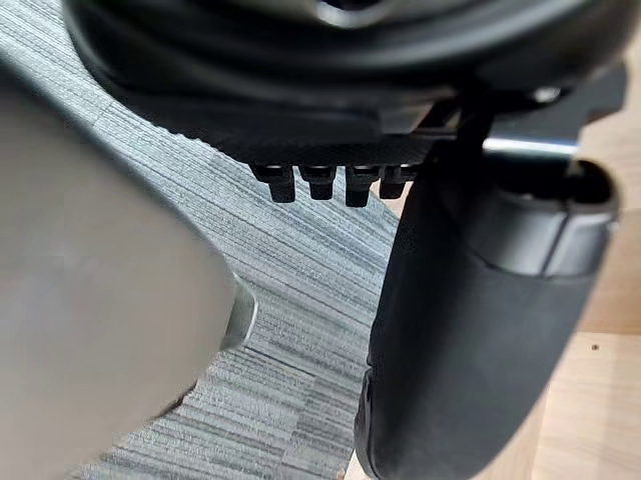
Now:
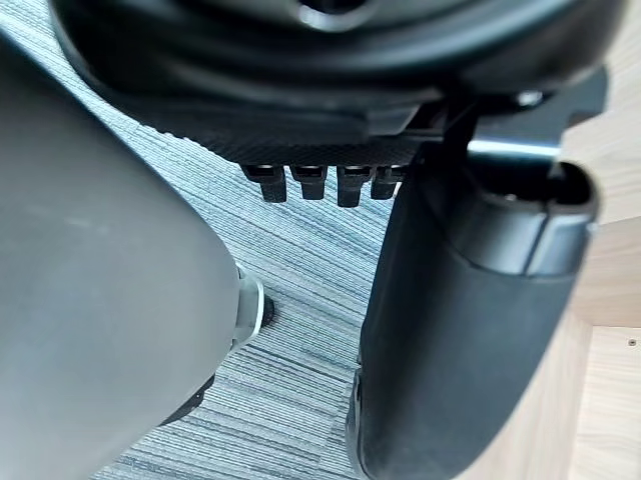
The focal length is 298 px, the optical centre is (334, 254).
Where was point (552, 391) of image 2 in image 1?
hidden
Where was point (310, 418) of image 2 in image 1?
[276, 411]
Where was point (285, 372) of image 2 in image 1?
[252, 363]
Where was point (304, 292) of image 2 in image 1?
[276, 283]
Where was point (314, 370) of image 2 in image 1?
[283, 363]
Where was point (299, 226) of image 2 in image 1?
[275, 216]
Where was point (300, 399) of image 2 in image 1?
[267, 391]
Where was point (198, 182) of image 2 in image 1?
[172, 165]
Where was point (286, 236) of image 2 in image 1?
[261, 225]
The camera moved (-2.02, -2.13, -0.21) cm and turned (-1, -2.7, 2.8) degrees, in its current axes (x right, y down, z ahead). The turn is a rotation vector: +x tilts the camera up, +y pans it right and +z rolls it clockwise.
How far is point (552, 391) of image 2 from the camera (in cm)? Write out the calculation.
Same point in image 1: hidden, so can't triangulate
Depth ~ 55.8 cm
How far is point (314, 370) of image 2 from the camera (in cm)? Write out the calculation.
Same point in image 1: (283, 363)
Lens distortion: small
Corrected for the turn = (283, 363) rotated by (1, 2.7, -2.8) degrees = (303, 358)
Disparity in y = 358 - 370 = -12 px
Pixels from centre = 358 - 254 = 104 px
Depth = (focal length * move down - pixels from centre * move ahead) / disparity = (298 * (-2.13) - 104 * (-0.21)) / (-12) = (-634.74 - (-21.84)) / (-12) = -612.9 / (-12) = 51.1 cm
